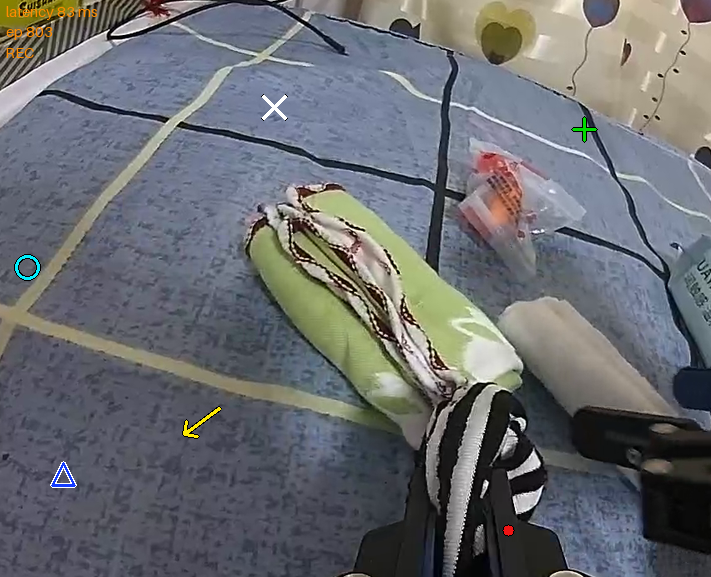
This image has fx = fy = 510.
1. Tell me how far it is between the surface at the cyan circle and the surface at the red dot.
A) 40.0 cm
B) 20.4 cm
B)
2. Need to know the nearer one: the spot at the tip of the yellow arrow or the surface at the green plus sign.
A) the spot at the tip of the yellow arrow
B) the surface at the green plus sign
A)
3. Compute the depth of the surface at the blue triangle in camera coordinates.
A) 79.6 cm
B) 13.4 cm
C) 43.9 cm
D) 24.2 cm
B)
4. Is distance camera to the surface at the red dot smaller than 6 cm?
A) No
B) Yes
A)
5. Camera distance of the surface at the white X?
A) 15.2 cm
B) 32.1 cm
B)
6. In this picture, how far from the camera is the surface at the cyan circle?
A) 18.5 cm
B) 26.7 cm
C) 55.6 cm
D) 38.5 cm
A)
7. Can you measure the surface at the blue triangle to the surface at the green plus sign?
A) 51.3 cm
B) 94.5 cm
A)
